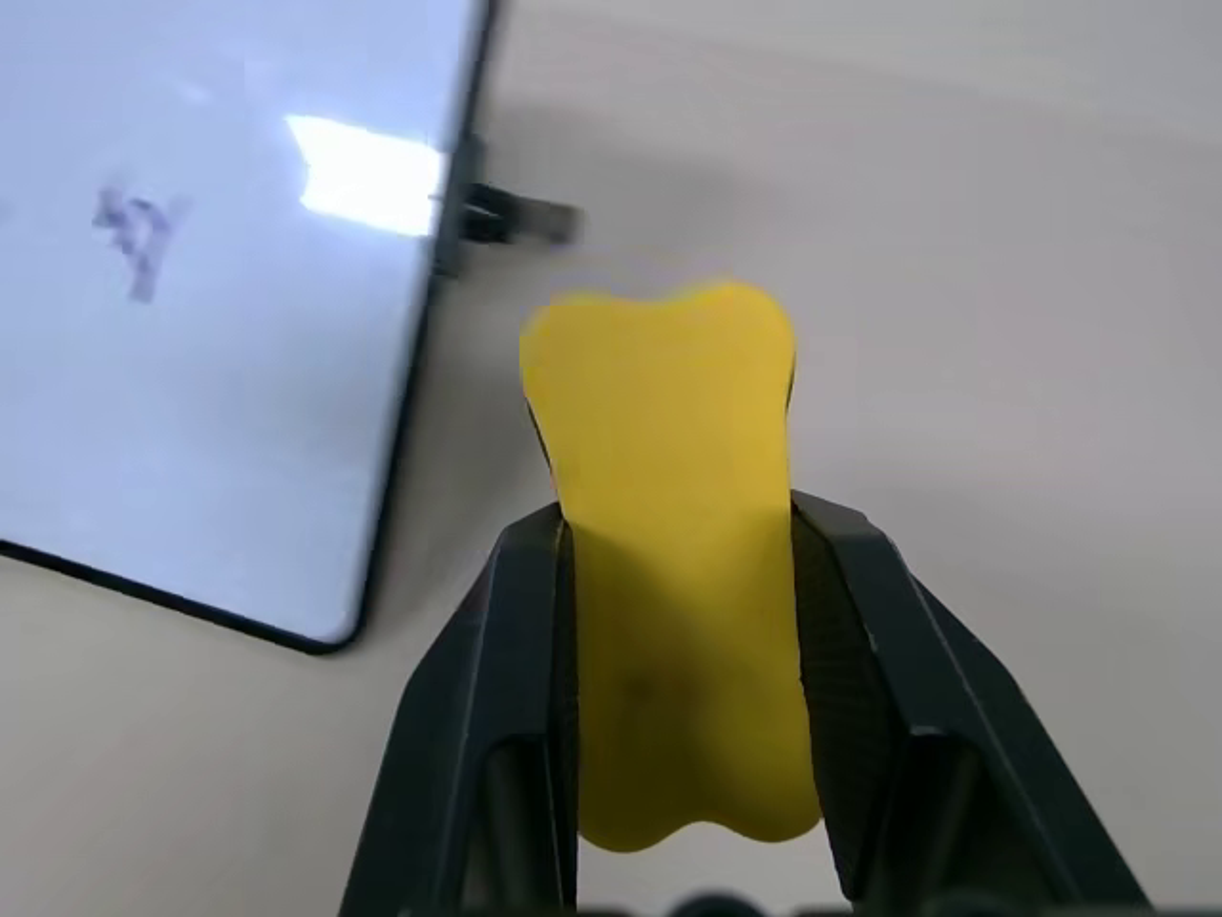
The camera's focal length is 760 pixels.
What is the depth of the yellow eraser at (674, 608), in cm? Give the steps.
Physical size: about 6.3 cm
Edges: (654, 303), (688, 822)
Size in the image = sqrt((688 - 654)^2 + (822 - 303)^2) = 520 px
Distance = focal length * physical size / size in the image = 760 * 6.3 / 520 = 9.2 cm
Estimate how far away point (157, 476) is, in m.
0.206
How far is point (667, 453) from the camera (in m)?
0.093
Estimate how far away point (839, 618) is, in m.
0.074
